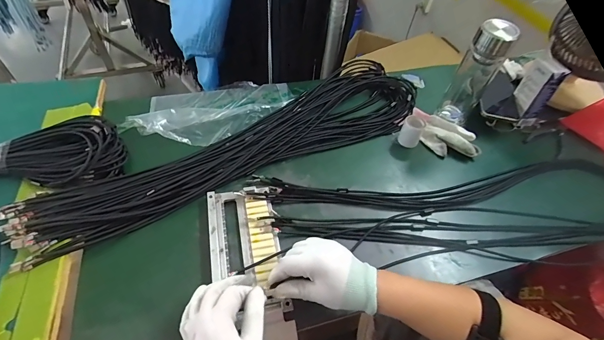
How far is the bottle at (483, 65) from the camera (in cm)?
61.0
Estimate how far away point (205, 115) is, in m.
0.60
